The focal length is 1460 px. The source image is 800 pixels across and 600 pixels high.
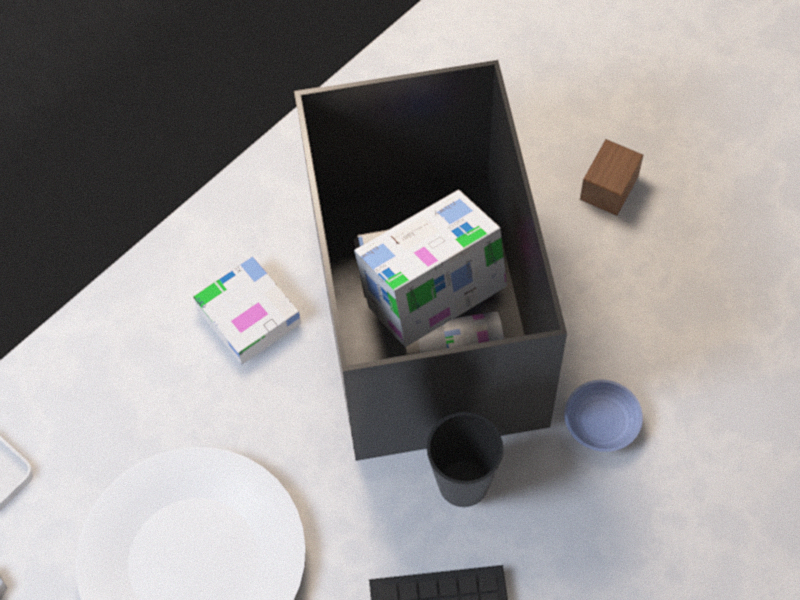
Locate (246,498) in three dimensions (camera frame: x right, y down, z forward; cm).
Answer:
(-15.1, 19.6, 144.4)

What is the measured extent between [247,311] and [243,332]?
24 mm

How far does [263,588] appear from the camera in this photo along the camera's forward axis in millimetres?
1403

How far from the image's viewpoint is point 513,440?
58.09 inches

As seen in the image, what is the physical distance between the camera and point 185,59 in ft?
5.844

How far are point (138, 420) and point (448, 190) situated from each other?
41.7 centimetres

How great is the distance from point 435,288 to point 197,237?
0.358 m

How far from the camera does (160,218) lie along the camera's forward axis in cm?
198.0

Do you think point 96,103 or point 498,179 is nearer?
point 498,179

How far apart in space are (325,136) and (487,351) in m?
0.321

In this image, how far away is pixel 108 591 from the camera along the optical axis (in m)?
1.402

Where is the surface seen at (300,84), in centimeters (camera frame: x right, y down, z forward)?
(-13.8, -30.0, 203.7)

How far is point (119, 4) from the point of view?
5.295 ft

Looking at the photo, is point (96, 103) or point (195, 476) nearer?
point (195, 476)

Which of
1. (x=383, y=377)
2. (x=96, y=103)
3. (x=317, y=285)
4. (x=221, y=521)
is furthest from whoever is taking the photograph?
(x=96, y=103)

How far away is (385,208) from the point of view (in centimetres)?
159.9

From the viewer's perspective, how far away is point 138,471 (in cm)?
144.8
